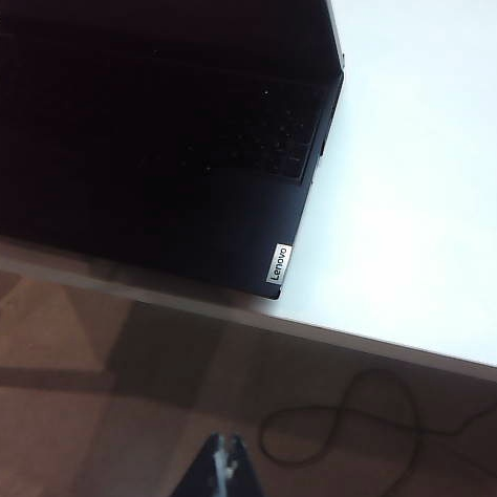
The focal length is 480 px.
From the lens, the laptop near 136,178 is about 37.1 centimeters away.
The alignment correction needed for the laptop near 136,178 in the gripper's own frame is 9.8 centimeters left and 6.5 centimeters down.
